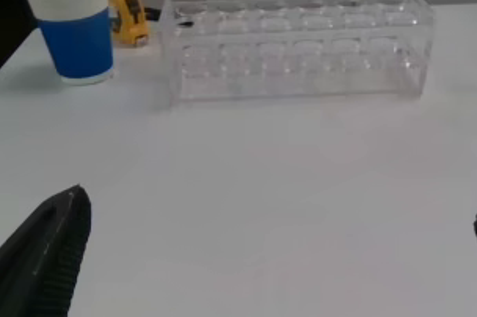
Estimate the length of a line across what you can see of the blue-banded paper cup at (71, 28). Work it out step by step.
Actual size ≈ 6.4 cm
Opposite edges: (40, 30), (109, 26)
Apparent size = √((109 - 40)² + (30 - 26)²) = 69 px
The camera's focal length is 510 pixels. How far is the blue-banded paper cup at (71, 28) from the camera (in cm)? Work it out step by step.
Depth = focal length × actual size / apparent size = 510 × 6.4 / 69 = 47.3 cm
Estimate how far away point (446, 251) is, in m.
0.310
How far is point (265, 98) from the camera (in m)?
0.471
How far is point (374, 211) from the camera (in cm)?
34.3
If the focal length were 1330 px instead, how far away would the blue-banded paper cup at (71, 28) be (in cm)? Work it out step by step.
Depth = focal length × actual size / apparent size = 1330 × 6.4 / 69 = 123.4 cm
